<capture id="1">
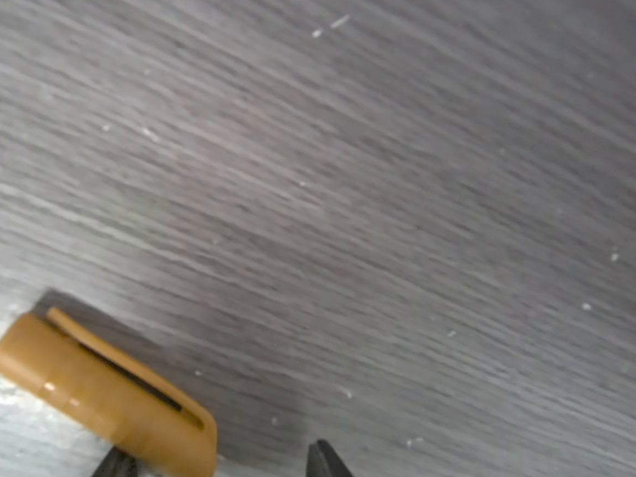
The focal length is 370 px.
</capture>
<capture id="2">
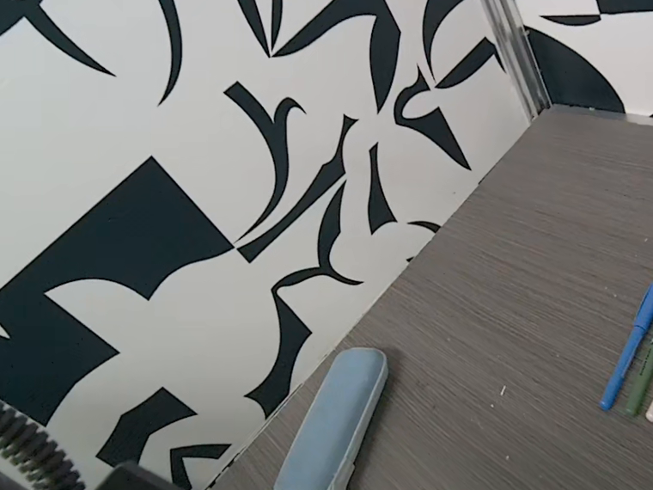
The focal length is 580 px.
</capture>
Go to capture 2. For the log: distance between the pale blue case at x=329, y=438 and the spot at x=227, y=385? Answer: 0.22 metres.
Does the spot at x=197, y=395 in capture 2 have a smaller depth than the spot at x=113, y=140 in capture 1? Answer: Nope.
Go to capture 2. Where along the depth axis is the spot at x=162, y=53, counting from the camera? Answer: 0.64 metres.
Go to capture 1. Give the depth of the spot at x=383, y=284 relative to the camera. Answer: 0.10 metres.
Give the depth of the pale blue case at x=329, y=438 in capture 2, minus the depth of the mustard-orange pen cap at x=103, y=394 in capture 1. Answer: 0.52 metres.
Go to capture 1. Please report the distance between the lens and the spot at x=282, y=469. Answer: 0.10 metres.
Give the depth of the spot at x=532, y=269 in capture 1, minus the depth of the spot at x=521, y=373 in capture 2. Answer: -0.43 metres.
